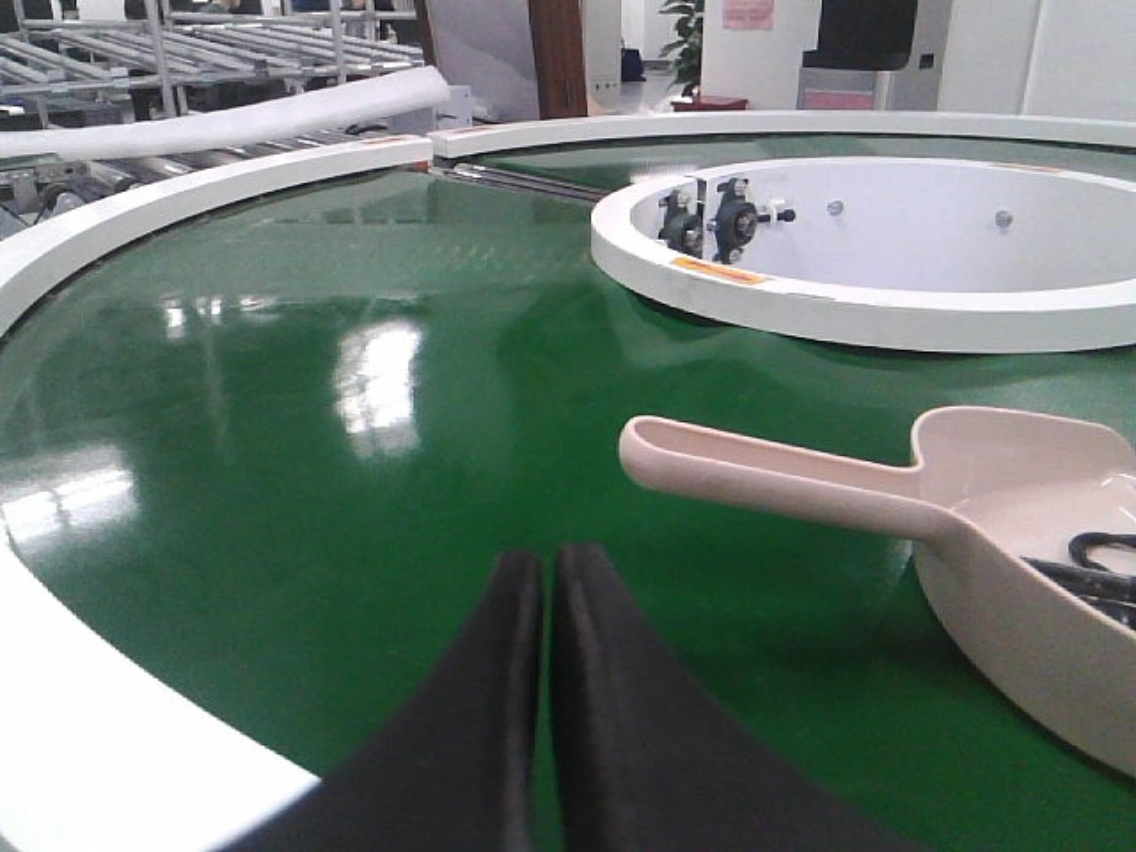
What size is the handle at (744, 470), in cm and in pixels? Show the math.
Real size ≈ 12.1 cm
Endpoints: (620, 447), (947, 510)
Size in pixels = √((947 - 620)² + (510 - 447)²) = 333 px
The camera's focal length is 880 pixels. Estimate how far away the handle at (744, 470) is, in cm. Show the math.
Depth = focal length · real size / size in pixels = 880 · 12.1 / 333 = 32.0 cm
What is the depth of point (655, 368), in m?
0.612
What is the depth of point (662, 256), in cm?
73.2
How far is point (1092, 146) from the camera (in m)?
1.445
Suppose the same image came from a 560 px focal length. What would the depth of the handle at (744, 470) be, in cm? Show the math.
Depth = focal length · real size / size in pixels = 560 · 12.1 / 333 = 20.3 cm
